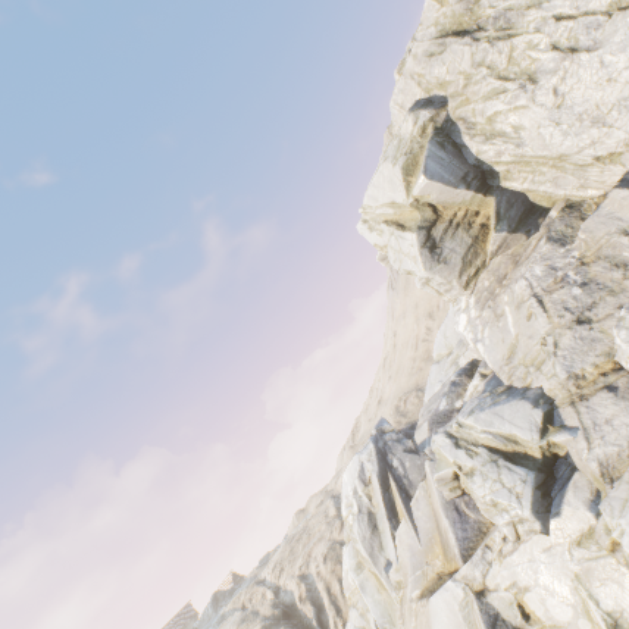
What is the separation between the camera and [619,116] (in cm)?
1717

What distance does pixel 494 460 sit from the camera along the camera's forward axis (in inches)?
711

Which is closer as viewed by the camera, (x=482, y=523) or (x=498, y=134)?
(x=482, y=523)

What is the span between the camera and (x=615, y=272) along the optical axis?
57.2 feet

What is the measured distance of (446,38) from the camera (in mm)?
21633

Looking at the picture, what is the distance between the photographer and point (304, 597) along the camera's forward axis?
108 ft

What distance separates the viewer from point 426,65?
76.1 feet

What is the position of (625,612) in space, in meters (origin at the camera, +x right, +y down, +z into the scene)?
(8.30, 8.01, 13.67)

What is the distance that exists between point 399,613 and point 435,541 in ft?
13.3

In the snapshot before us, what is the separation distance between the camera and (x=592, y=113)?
58.1 ft

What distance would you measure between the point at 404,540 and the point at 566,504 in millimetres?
8278

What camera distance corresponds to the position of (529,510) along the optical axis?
16.3 meters

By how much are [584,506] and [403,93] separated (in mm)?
20412

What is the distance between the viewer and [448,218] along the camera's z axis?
79.6 ft

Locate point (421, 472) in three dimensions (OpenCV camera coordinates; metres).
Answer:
(4.88, 7.37, 22.76)

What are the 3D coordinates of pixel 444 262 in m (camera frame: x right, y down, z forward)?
(6.55, -2.72, 24.73)

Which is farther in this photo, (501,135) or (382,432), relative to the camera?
(382,432)

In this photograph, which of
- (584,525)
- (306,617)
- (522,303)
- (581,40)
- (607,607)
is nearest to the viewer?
(607,607)

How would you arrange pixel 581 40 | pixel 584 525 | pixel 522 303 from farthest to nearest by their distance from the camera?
pixel 522 303, pixel 581 40, pixel 584 525

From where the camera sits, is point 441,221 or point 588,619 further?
point 441,221

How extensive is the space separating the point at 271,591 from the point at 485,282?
32.9 meters

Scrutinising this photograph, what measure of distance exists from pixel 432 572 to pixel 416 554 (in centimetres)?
118

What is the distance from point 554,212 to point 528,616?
15270 millimetres
